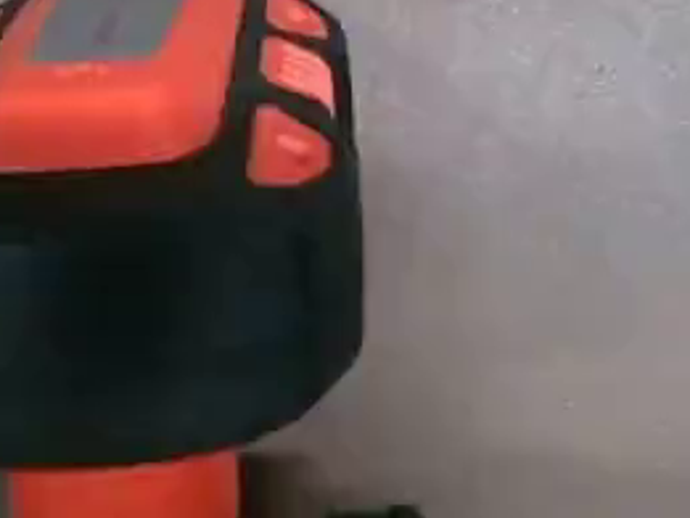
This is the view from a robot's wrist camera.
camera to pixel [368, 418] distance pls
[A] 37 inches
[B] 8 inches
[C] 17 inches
B
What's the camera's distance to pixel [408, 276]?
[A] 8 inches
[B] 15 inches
A
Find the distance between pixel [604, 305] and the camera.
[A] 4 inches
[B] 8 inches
B
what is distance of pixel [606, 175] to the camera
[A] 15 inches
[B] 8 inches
B
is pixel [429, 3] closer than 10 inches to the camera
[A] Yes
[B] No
A
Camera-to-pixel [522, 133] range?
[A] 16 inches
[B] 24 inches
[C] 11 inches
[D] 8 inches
D
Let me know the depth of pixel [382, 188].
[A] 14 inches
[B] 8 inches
B
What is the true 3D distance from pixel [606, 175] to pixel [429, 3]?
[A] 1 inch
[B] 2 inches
B
